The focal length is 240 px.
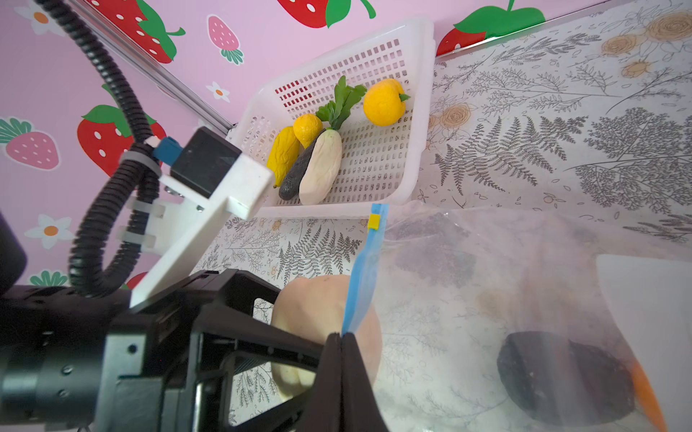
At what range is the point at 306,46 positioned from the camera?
0.487 m

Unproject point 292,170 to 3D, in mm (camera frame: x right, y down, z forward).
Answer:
(-90, -67, 438)

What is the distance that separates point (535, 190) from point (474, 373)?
18.6 cm

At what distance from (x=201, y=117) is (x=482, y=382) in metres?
0.853

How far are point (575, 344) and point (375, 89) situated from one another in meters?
0.337

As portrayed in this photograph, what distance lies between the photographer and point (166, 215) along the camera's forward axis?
0.128m

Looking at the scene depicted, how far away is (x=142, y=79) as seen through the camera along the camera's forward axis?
2.016 ft

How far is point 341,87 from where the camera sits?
0.382 meters

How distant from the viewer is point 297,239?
41.5 centimetres

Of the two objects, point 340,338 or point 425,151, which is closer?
point 340,338

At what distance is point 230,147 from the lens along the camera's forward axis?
13.1 cm

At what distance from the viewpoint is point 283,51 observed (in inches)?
20.00

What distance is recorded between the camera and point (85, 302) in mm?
116

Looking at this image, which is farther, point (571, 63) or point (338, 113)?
point (338, 113)

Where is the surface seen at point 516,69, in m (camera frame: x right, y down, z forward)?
(0.236, -0.179, 0.328)

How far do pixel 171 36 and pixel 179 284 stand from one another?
64.8cm

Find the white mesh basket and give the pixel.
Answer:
(422, 112)

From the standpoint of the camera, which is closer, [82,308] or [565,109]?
[82,308]
